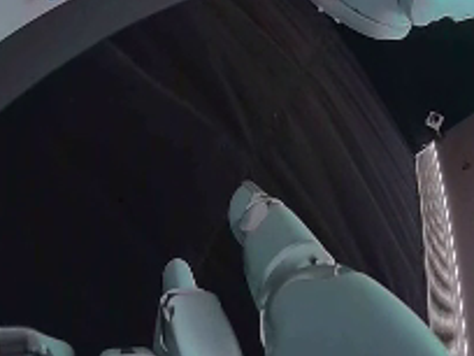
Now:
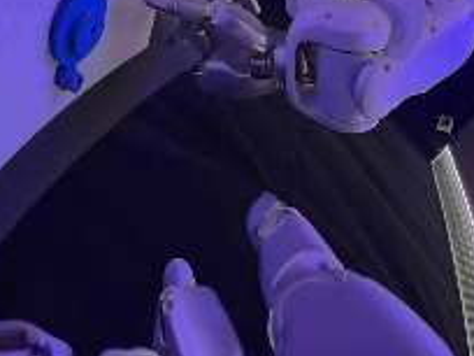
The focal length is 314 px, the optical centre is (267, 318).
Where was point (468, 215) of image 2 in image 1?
[444, 213]
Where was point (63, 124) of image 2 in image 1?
[38, 33]
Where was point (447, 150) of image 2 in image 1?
[432, 146]
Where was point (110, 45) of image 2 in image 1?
out of view
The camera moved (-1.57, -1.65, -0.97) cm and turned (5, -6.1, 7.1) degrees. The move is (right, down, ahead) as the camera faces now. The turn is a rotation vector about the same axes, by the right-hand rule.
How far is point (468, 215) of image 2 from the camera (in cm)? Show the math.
Match in image 1: (444, 213)
Lens distortion: too large to triangulate
Depth by eye ≈ 209.1 cm
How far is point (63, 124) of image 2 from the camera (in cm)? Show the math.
Match in image 1: (38, 33)
Lens distortion: too large to triangulate
Depth by eye ≈ 28.5 cm
